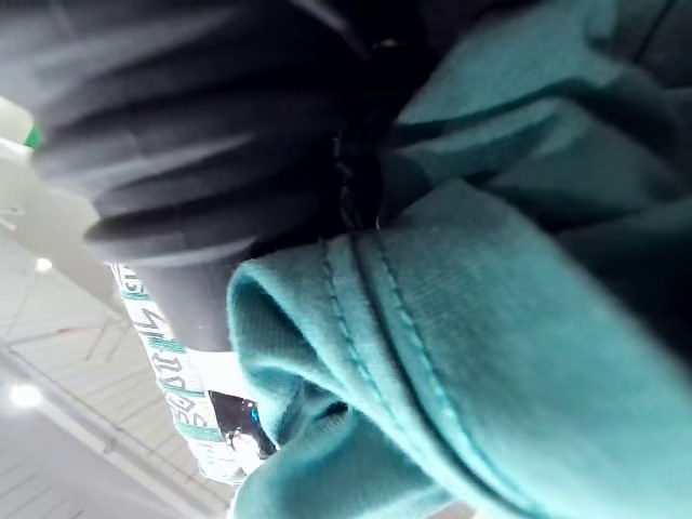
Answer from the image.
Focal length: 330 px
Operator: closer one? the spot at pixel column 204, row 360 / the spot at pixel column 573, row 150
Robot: It's the spot at pixel column 573, row 150.
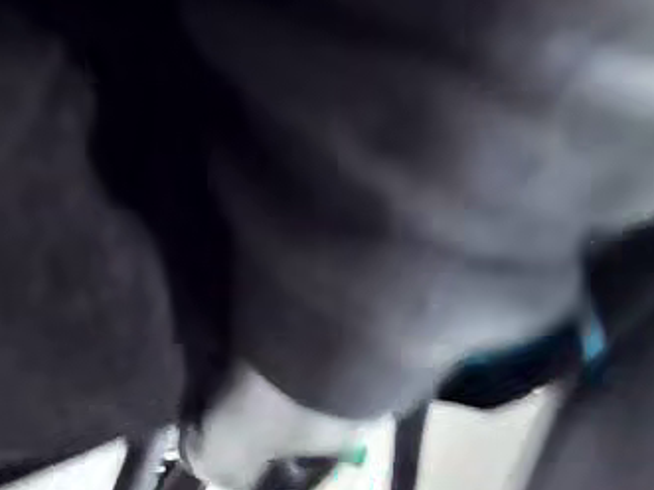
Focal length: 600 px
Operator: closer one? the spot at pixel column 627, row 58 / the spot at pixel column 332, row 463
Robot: It's the spot at pixel column 627, row 58.
